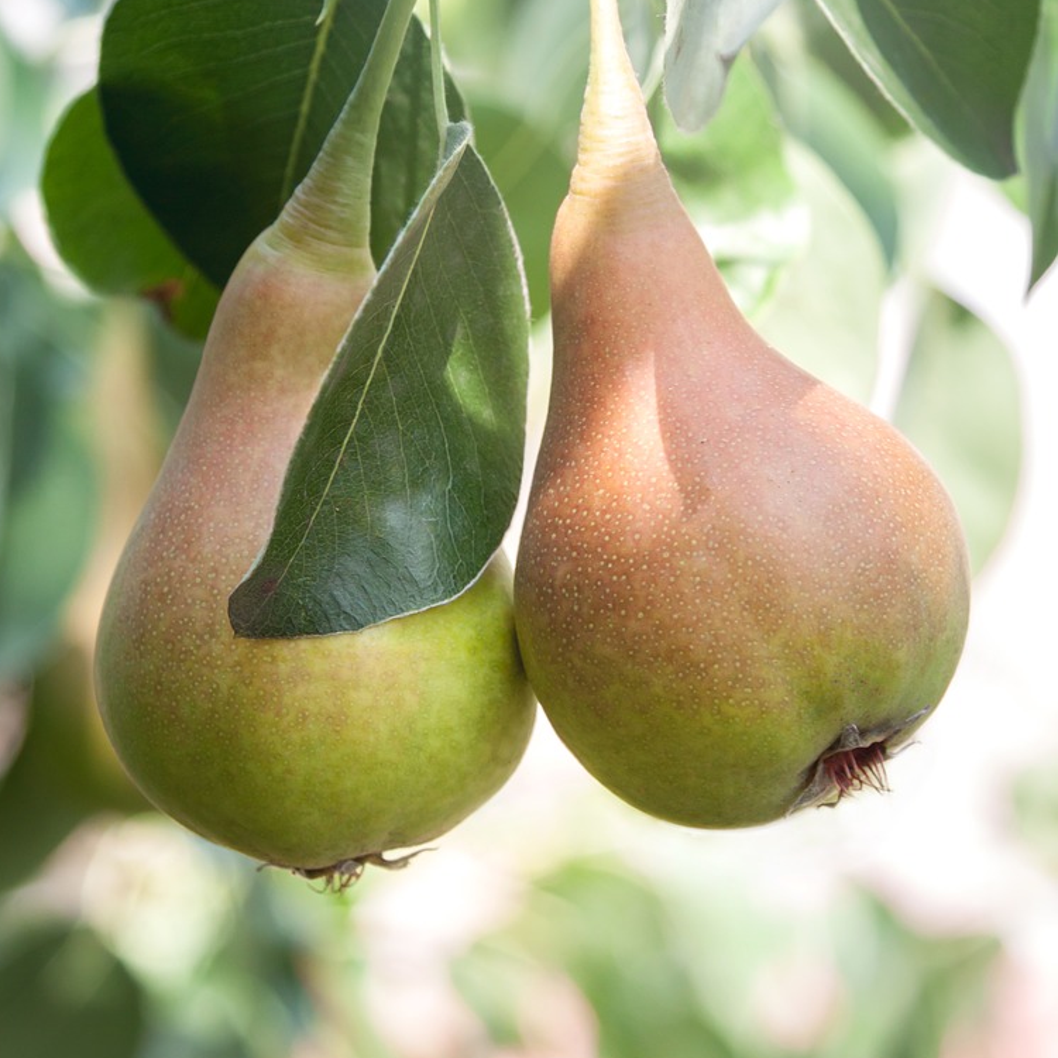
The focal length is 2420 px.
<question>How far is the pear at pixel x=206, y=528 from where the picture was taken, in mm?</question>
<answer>~360 millimetres</answer>
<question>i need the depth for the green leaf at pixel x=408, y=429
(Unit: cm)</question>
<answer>~35.2 centimetres</answer>
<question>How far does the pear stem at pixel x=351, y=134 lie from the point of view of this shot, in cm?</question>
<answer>~37.5 centimetres</answer>
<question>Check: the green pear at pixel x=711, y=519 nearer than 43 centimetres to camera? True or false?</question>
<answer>True</answer>
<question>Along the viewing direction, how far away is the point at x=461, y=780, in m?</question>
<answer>~0.359 metres</answer>
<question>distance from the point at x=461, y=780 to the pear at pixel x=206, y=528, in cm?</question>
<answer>~5.3 centimetres</answer>
